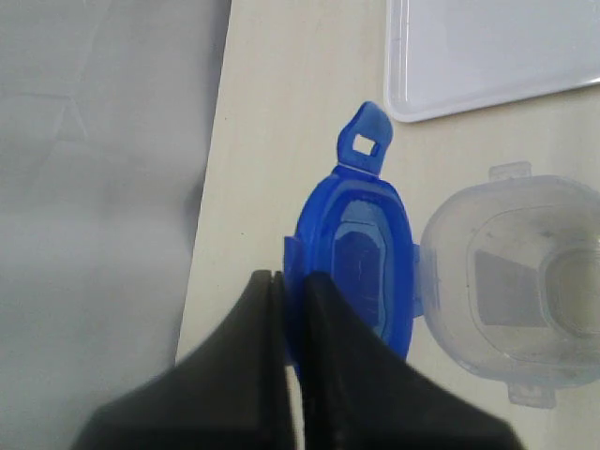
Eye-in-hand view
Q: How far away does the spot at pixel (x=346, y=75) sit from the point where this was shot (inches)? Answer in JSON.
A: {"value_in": 18.4}
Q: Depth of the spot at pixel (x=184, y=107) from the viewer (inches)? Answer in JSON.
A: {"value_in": 23.5}
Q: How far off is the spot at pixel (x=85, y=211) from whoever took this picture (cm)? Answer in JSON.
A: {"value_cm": 51.0}
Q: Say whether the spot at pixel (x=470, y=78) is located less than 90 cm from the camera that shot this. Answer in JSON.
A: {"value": true}
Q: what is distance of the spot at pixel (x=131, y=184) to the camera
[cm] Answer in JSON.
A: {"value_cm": 54.7}
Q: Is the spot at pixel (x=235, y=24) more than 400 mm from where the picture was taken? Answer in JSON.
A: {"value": true}
